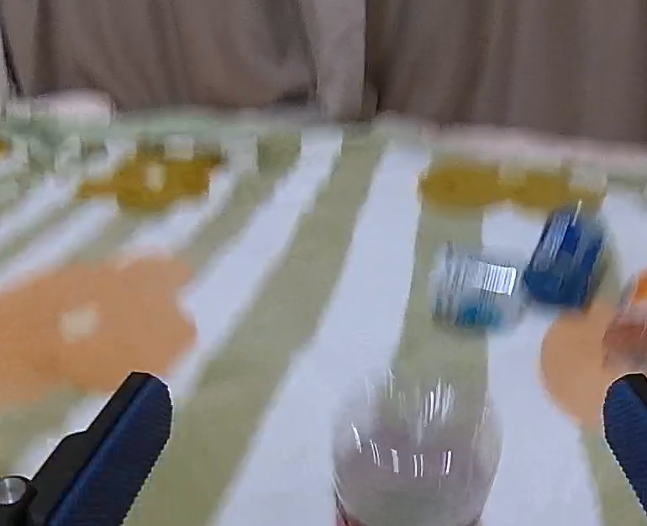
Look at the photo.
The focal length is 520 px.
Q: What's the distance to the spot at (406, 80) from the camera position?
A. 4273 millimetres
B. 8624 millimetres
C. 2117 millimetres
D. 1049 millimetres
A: D
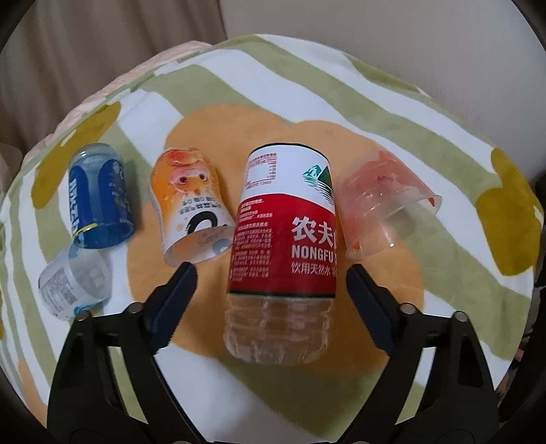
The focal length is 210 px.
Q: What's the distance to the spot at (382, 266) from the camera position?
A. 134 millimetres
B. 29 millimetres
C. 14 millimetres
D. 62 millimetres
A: A
